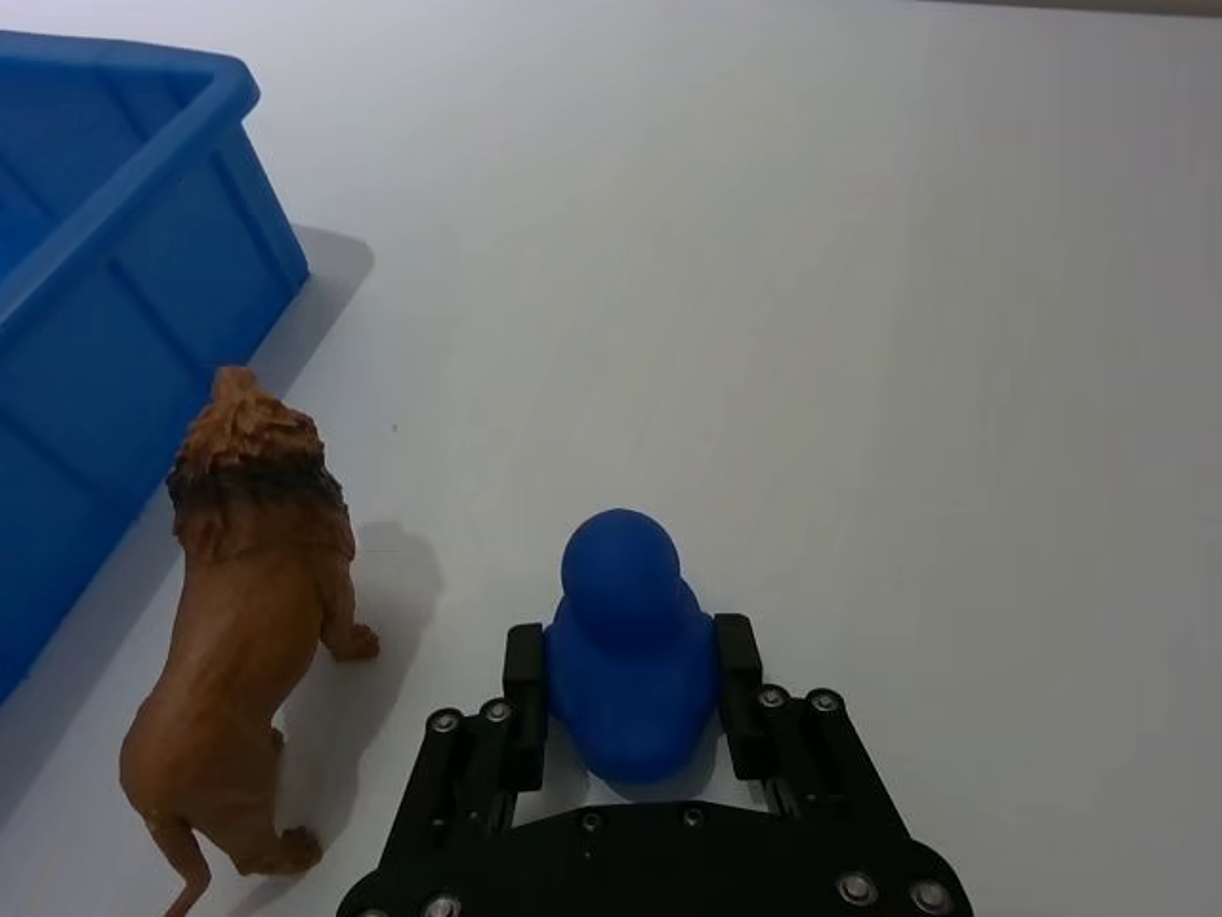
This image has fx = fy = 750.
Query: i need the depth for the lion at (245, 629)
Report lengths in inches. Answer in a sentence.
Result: From where the picture was taken, the lion at (245, 629) is about 5.6 inches away.
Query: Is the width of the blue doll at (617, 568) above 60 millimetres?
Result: No.
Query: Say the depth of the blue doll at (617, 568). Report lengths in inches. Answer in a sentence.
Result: The camera is separated from the blue doll at (617, 568) by 5.9 inches.
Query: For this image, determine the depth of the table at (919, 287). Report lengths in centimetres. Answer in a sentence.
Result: Seen from the camera, the table at (919, 287) lies at a depth of 24.6 centimetres.
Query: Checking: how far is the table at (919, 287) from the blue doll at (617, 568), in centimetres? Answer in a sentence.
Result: Between the table at (919, 287) and the blue doll at (617, 568), the distance is 15.9 centimetres.
